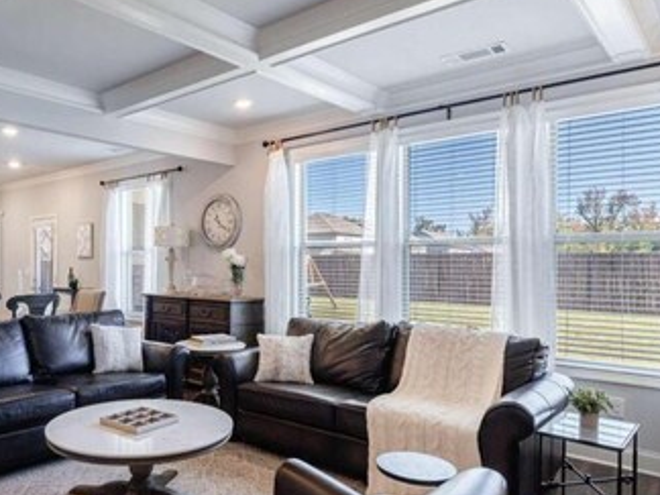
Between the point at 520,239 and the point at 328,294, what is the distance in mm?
1795

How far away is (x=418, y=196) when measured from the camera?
488 cm

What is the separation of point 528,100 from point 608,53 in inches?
22.3

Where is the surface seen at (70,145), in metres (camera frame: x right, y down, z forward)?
(-3.13, -1.24, 6.12)

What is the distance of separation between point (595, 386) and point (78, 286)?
6158 millimetres

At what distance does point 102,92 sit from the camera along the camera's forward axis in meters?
4.48

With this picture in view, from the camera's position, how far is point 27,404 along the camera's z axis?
9.94 feet

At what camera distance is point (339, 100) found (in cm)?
455

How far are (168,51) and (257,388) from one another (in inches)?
97.1

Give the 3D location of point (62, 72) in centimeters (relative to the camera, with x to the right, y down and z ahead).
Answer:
(-207, -136, 393)

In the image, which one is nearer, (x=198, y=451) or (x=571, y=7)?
(x=198, y=451)

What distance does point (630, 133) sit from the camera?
13.6 feet

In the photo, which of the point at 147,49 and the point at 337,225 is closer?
the point at 147,49

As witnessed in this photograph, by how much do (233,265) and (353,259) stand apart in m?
1.22

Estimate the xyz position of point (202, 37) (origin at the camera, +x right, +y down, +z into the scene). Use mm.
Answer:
(-763, -1225, 3158)

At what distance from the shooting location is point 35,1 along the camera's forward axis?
2830 mm

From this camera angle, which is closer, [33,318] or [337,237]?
[33,318]

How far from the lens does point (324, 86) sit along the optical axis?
433 centimetres

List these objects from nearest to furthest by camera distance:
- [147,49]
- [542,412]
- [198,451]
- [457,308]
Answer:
1. [198,451]
2. [542,412]
3. [147,49]
4. [457,308]

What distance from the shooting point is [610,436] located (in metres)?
2.92

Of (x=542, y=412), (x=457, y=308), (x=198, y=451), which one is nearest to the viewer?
(x=198, y=451)

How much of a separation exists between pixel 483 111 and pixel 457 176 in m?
0.52

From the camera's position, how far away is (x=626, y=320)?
4.11 m
